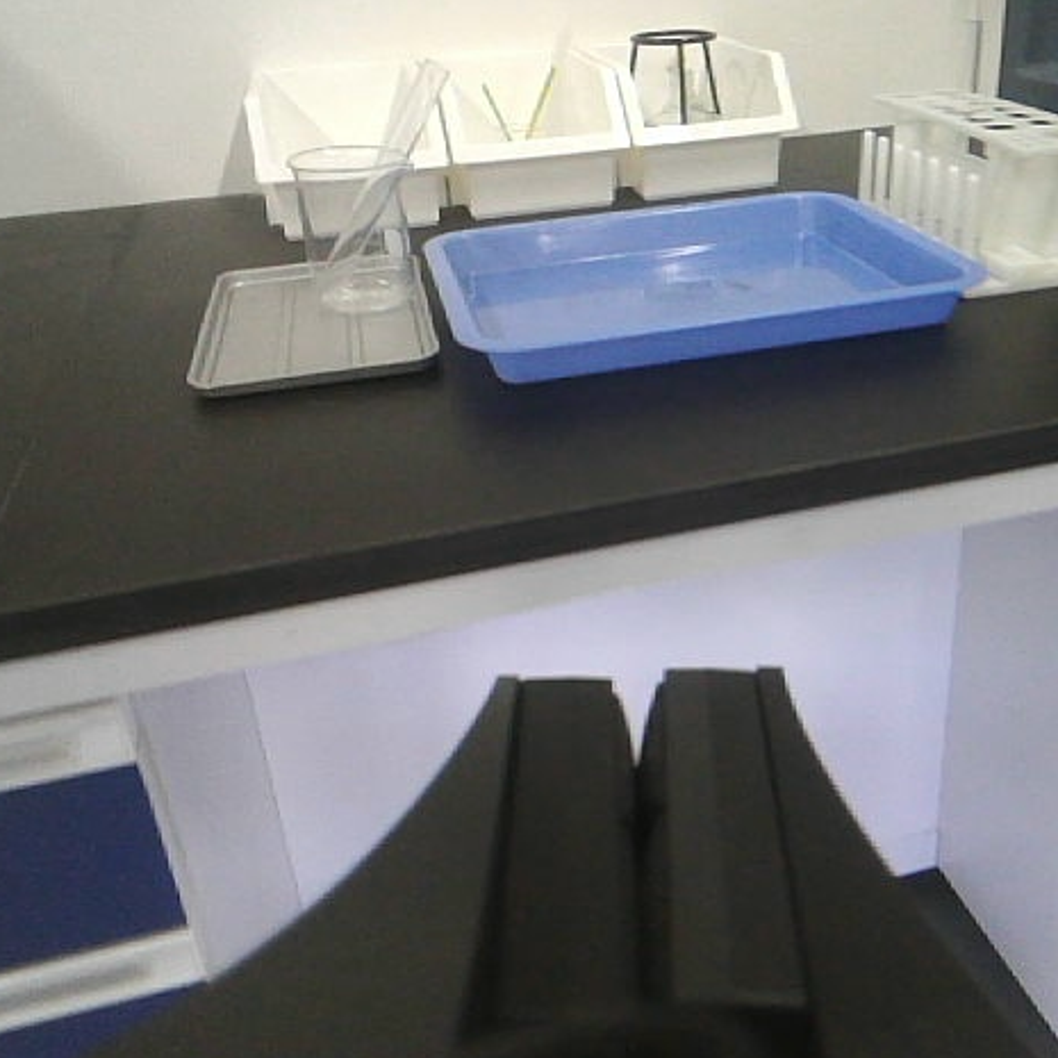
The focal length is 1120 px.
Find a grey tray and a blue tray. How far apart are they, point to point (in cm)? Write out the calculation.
Grey tray: pixel (265, 340), depth: about 72.9 cm
Blue tray: pixel (679, 283), depth: about 79.4 cm
Gap across the image: about 27.5 cm
Depth gap = 79.4 - 72.9 = 6.5 cm
Straight-line distance = sqrt(gap across the image^2 + depth gap^2) = sqrt(27.5^2 + 6.5^2) = 28.3 cm
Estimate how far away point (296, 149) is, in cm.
108.1
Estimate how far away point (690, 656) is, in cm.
106.8
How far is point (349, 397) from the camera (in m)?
0.647
